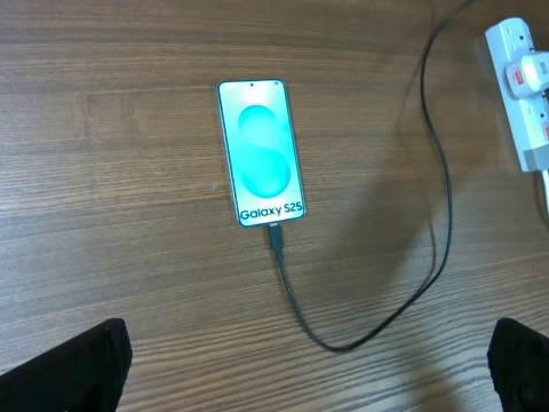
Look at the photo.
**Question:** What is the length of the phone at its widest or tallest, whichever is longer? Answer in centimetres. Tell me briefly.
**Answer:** Looks like 14 centimetres.

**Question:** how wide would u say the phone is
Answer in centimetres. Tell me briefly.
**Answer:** Approximately 7 centimetres.

